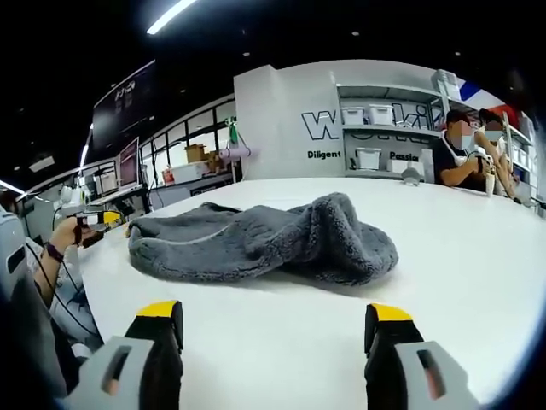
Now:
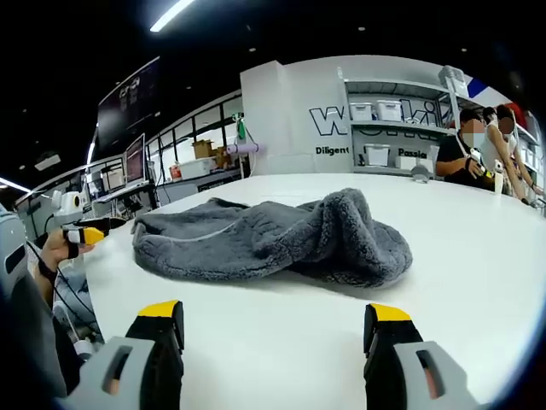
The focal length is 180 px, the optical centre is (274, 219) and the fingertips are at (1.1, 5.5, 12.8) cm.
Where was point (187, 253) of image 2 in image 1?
[182, 255]
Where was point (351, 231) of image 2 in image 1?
[338, 233]
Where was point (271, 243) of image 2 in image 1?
[263, 244]
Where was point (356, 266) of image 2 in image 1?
[342, 265]
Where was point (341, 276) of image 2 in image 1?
[329, 275]
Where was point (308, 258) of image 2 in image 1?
[297, 258]
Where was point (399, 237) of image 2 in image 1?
[386, 238]
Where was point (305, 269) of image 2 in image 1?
[295, 269]
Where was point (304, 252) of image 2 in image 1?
[294, 253]
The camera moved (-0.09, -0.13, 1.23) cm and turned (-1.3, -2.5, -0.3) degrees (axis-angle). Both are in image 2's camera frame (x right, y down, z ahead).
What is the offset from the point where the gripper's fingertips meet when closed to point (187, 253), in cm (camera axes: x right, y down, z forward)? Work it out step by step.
Same point in image 1: (182, 255)
Lens distortion: too large to triangulate
Depth ~ 24.2 cm
Right of the camera ~ -13.1 cm
Down from the camera ~ 5.1 cm
Offset = (right, down, depth) - fingertips = (-13.1, 5.1, 24.2) - (1.1, 5.5, 12.8) = (-14.2, -0.4, 11.4) cm
Would the fingertips close on that exact spot? no
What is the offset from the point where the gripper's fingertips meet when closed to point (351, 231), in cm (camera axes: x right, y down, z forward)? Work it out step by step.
Same point in image 1: (338, 233)
Lens distortion: small
Corrected for the turn = (338, 233) rotated by (1.3, 2.5, 0.3) degrees = (347, 229)
Parallax in x = 347 - 351 = -4 px, too small to triangulate
Depth ~ 15.6 cm
Right of the camera ~ 7.1 cm
Down from the camera ~ 1.2 cm
Offset = (right, down, depth) - fingertips = (7.1, 1.2, 15.6) - (1.1, 5.5, 12.8) = (6.0, -4.3, 2.8) cm
Would the fingertips close on that exact spot? no
